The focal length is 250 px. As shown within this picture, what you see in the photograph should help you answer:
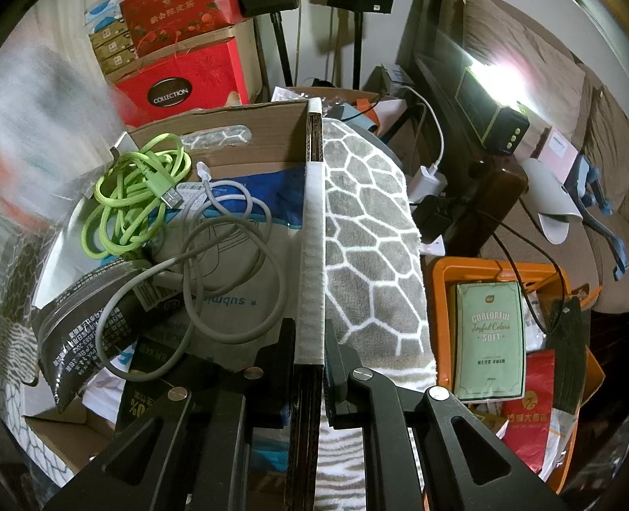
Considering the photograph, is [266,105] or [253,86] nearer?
[266,105]

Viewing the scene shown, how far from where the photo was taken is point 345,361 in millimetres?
88

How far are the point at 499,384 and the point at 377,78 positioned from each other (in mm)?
1029

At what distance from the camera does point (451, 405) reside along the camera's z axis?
6.1cm

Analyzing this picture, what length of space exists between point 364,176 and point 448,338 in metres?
0.169

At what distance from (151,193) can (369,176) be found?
0.179 meters

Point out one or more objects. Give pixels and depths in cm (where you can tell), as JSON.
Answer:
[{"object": "pale green packet", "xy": [490, 341], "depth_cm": 19.0}, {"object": "orange tray", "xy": [441, 316], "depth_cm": 21.4}, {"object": "black foil pouch", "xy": [86, 316]}, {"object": "green cable", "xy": [130, 195]}, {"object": "grey honeycomb-patterned blanket", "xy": [373, 244], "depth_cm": 17.2}, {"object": "grey cable", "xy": [215, 260]}]

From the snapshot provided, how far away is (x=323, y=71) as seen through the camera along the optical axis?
0.786 m

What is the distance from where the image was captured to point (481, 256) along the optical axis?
14.86 inches

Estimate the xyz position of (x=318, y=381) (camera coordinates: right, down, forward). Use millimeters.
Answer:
(2, 42, 76)

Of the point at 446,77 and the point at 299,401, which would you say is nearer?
the point at 299,401

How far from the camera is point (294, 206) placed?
17.2 centimetres

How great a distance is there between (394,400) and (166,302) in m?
0.124

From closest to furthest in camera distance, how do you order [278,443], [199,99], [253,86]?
[278,443], [199,99], [253,86]

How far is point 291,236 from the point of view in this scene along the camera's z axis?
16.1cm

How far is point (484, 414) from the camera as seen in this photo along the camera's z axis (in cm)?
17.1

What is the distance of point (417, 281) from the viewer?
0.169 metres

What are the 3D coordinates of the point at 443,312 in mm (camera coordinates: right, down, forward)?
(127, 55, 216)
